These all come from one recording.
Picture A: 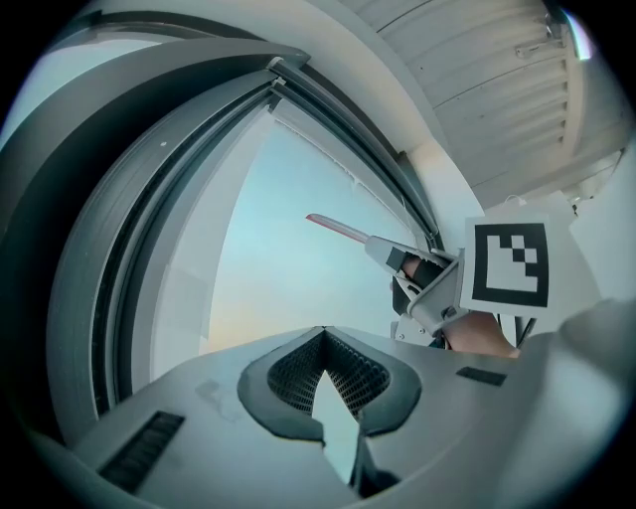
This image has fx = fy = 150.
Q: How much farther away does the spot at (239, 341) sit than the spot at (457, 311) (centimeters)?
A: 5.7
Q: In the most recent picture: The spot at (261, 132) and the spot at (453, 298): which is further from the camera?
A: spot at (261, 132)
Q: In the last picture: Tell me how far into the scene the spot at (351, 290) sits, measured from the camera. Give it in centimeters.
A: 26.3
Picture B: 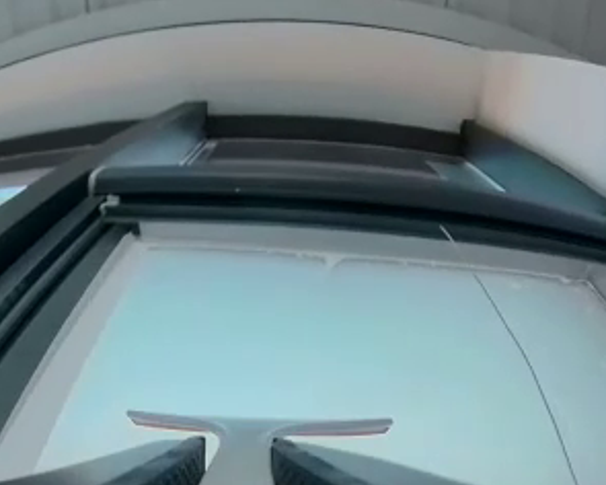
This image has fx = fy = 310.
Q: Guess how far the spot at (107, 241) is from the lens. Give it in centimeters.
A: 35.4
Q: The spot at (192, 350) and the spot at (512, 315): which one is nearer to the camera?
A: spot at (192, 350)
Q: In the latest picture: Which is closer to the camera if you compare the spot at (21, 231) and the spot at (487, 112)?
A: spot at (21, 231)
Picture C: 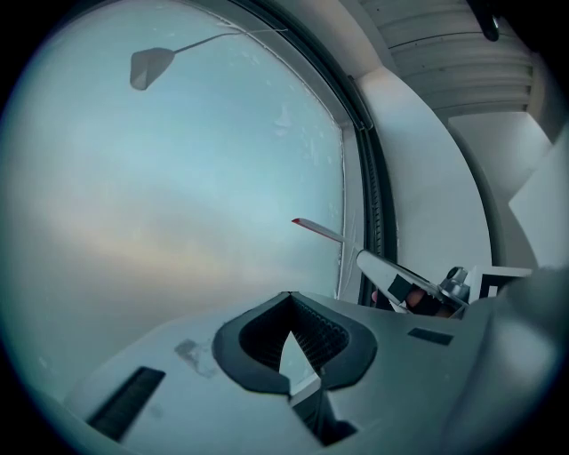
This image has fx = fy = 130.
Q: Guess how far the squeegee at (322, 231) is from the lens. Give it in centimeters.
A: 24.6
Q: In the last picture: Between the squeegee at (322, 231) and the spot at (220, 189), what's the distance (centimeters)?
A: 18.5
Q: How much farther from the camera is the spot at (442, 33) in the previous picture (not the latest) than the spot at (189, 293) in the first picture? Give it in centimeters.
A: 90.4
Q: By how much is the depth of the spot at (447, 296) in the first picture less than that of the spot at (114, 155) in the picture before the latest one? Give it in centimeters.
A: 35.6
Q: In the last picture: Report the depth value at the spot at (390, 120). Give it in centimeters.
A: 37.2
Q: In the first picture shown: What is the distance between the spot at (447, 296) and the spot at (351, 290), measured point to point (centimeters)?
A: 18.7
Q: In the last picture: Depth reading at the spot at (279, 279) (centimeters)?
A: 16.7
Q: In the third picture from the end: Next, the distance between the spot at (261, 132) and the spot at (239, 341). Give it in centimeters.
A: 33.0
